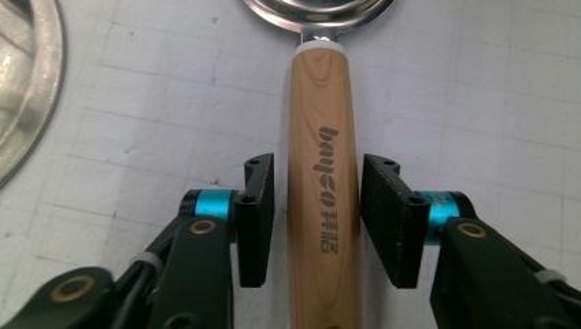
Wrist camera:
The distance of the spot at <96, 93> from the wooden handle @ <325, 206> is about 10.3 centimetres.
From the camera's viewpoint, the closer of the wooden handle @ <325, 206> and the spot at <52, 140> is the wooden handle @ <325, 206>.
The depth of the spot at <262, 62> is 12.2 centimetres.
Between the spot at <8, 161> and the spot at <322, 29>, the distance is 13.1 centimetres.
